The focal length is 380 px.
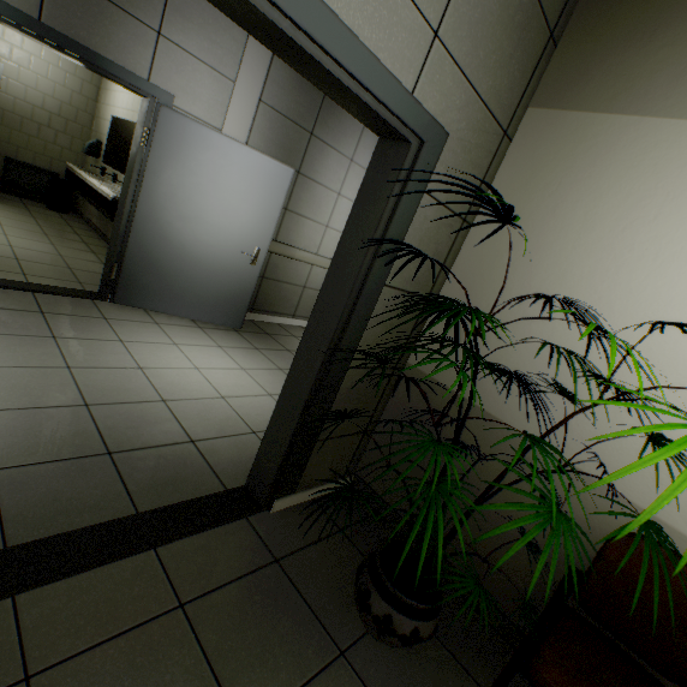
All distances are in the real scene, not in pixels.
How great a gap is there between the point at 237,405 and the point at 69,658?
2.00 metres

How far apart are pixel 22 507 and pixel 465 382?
1952 mm

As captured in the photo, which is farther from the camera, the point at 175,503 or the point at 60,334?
the point at 60,334

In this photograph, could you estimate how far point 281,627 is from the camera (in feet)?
5.38

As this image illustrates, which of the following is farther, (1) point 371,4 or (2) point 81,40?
(2) point 81,40

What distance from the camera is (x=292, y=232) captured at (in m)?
5.38

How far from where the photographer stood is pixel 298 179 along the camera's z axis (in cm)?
506

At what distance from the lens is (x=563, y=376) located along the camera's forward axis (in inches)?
77.4

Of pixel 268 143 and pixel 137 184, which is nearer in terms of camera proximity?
pixel 137 184

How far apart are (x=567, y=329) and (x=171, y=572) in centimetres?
219

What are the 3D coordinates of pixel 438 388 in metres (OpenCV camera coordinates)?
(0.59, 0.28, 2.40)

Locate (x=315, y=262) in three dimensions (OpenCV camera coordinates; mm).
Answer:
(-441, -1242, 5867)

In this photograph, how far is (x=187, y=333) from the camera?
4188 mm

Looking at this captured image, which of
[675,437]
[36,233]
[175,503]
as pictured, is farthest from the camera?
[36,233]

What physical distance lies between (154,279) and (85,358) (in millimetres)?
1473

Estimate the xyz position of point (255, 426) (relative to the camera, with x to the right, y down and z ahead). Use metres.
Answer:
(-0.70, 0.65, 2.99)

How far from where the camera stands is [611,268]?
186cm

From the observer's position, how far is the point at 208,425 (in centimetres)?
277

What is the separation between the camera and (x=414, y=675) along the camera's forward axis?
168 cm

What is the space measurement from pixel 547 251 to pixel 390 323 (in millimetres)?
897

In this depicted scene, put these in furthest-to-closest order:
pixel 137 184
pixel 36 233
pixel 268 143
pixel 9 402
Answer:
1. pixel 36 233
2. pixel 268 143
3. pixel 137 184
4. pixel 9 402

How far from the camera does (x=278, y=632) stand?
5.30ft

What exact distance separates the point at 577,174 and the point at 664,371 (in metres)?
1.04
